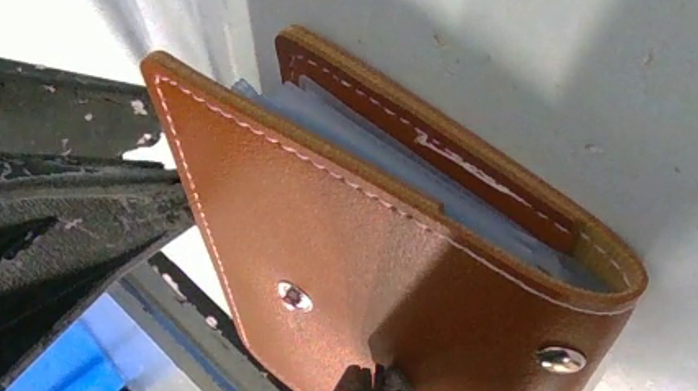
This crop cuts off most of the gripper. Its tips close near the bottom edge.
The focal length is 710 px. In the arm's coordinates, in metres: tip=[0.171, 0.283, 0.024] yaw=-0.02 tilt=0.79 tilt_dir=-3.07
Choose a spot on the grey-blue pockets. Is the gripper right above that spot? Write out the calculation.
Grey-blue pockets: at (333, 128)
Spot straight below the gripper: (419, 340)
Gap right in the image ≈ -0.014 m
Gap up in the image ≈ 0.057 m
Image right, in the arm's axes = (cos(yaw), sin(yaw)) = (cos(-0.02), sin(-0.02)) = (1.000, -0.020)
Image up, in the arm's axes = (-sin(yaw), cos(yaw)) = (0.020, 1.000)
Move = gap right × image right + gap up × image up = -0.014 × (1.000, -0.020) + 0.057 × (0.020, 1.000) = (-0.013, 0.057) m
Target = tip + move = (0.171, 0.283) + (-0.013, 0.057) = (0.158, 0.340) m
Length of the move = √((-0.013)² + 0.057²) = 0.058 m
Lined up (within 0.02 m)? 0.058 ≥ 0.02, so no
